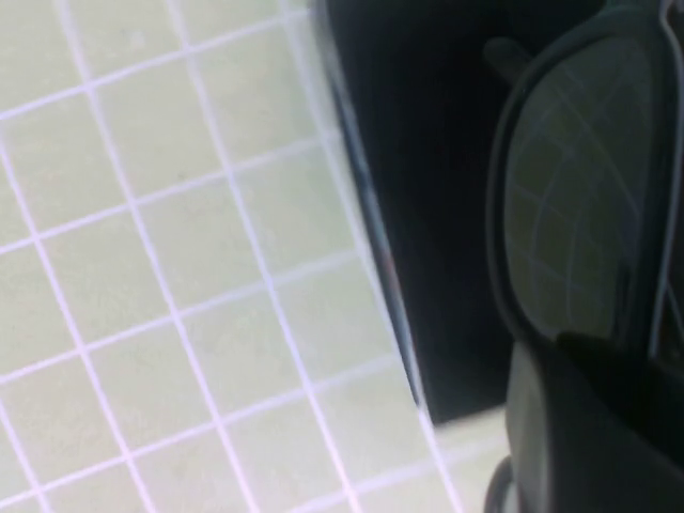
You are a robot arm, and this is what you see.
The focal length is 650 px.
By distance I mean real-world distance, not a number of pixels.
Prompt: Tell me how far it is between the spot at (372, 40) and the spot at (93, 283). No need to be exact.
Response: Estimated: 6 inches.

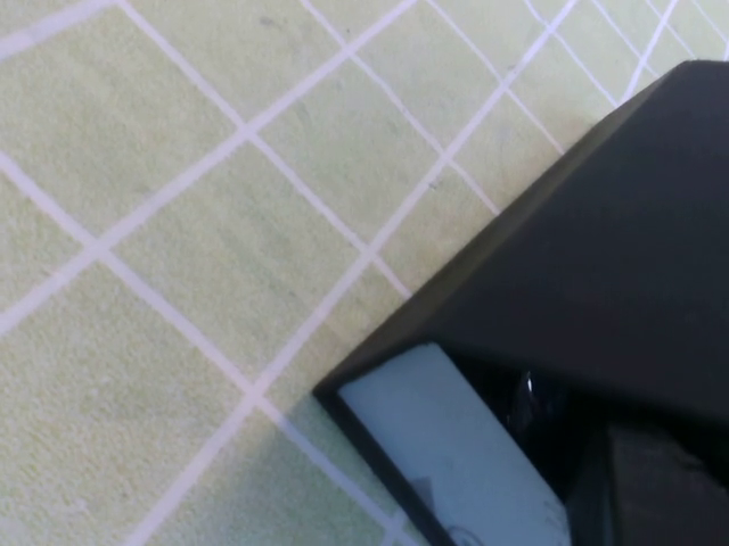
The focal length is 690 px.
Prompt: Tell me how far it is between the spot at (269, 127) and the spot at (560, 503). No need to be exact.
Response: Estimated: 4 inches.

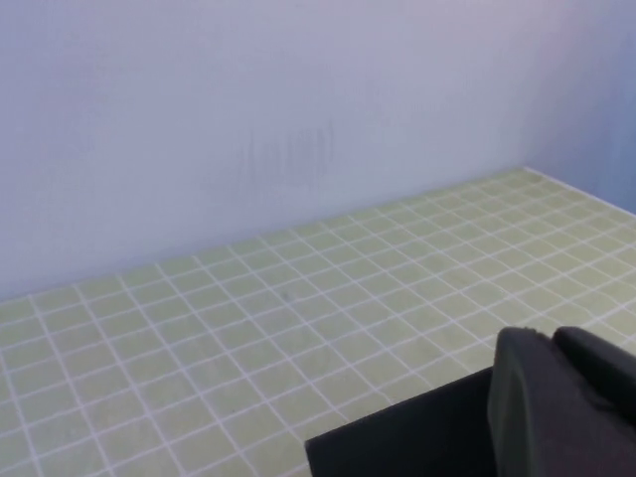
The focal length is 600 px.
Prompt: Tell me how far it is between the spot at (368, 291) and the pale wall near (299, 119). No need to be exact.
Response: Estimated: 10 inches.

